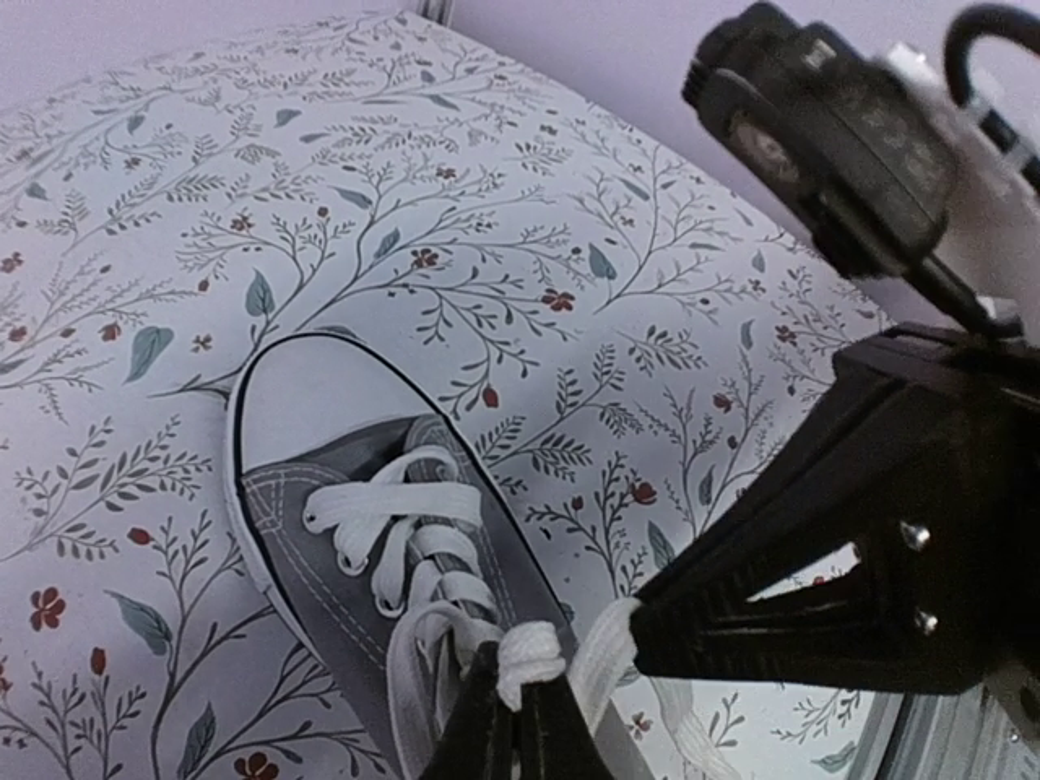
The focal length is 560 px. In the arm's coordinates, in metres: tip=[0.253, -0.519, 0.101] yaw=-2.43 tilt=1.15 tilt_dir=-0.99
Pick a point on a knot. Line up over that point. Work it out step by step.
Knot: pixel (528, 650)
Where the gripper would land: (442, 707)
Offset right in the image ~ -0.001 m
Offset up in the image ~ 0.000 m
Image right, in the arm's axes = (cos(yaw), sin(yaw)) = (cos(-2.43), sin(-2.43)) = (-0.757, -0.653)
Image up, in the arm's axes = (-sin(yaw), cos(yaw)) = (0.653, -0.757)
Move = offset right * image right + offset up * image up = -0.001 * (-0.757, -0.653) + 0.000 * (0.653, -0.757) = (0.001, 0.001) m
New position = tip + move = (0.253, -0.519) + (0.001, 0.001) = (0.254, -0.518) m
Length of the move = sqrt(0.001**2 + 0.001**2) = 0.001 m
Lined up already (within 0.02 m)? 0.001 < 0.02, so yes
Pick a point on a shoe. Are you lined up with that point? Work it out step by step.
Shoe: pixel (381, 540)
Where the gripper would land: (442, 707)
Offset right in the image ~ -0.027 m
Offset up in the image ~ 0.036 m
Image right, in the arm's axes = (cos(yaw), sin(yaw)) = (cos(-2.43), sin(-2.43)) = (-0.757, -0.653)
Image up, in the arm's axes = (-sin(yaw), cos(yaw)) = (0.653, -0.757)
Move = offset right * image right + offset up * image up = -0.027 * (-0.757, -0.653) + 0.036 * (0.653, -0.757) = (0.044, -0.010) m
New position = tip + move = (0.253, -0.519) + (0.044, -0.010) = (0.297, -0.529) m
Length of the move = sqrt(0.044**2 + (-0.010)**2) = 0.045 m
Lined up (within 0.02 m)? 0.045 >= 0.02, so no
